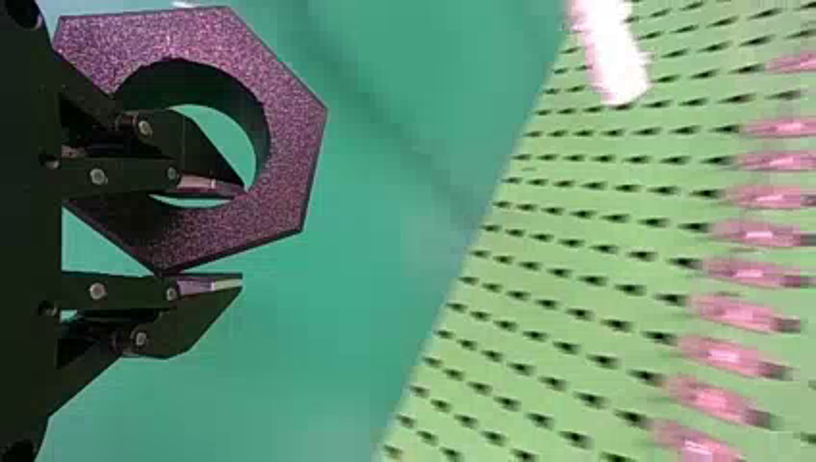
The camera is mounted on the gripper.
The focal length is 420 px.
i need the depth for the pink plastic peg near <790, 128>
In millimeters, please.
~505 mm

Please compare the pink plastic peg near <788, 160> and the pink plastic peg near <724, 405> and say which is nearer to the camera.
the pink plastic peg near <724, 405>

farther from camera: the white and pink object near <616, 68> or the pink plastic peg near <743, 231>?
the pink plastic peg

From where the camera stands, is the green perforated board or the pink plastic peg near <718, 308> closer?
the pink plastic peg

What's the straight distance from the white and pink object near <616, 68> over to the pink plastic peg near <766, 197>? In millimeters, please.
~277 mm

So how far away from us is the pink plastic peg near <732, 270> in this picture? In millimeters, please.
~475 mm

